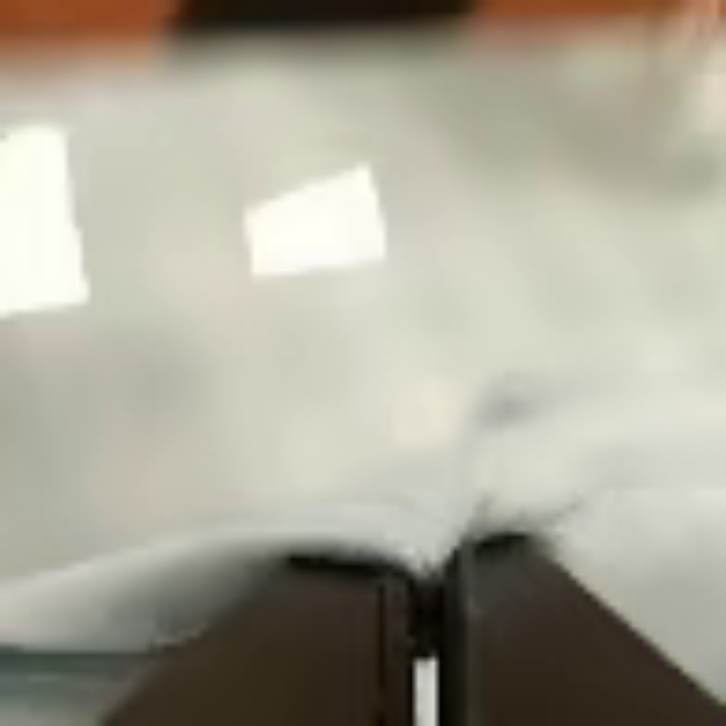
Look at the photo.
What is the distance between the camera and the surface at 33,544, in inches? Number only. 26.6
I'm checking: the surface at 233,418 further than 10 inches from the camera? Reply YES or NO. YES.
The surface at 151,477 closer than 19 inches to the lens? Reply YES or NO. NO.
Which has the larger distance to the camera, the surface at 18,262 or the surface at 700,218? surface at 700,218
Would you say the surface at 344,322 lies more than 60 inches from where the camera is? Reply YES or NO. NO.
